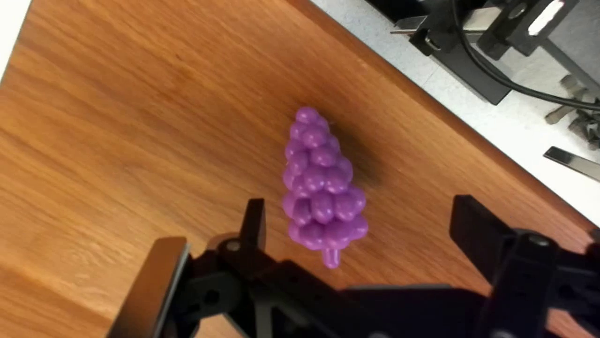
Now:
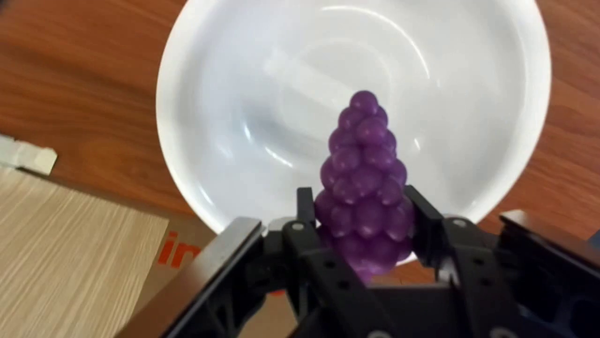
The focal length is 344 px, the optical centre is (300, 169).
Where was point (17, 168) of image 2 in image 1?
out of view
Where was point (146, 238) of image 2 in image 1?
out of view
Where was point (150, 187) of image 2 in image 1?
out of view
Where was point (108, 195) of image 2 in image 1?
out of view
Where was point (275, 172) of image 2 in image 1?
out of view
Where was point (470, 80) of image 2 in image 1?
out of view
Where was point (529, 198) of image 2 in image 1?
out of view
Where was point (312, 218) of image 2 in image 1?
on the gripper
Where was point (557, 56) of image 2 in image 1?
out of view
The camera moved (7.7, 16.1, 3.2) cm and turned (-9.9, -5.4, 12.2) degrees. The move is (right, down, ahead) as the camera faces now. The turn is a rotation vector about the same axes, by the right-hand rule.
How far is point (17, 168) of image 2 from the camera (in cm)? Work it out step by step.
In image 1: out of view, so can't triangulate
Depth by eye ~ 28.4 cm
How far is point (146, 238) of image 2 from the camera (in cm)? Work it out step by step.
In image 1: out of view, so can't triangulate
Depth by eye ~ 29.4 cm
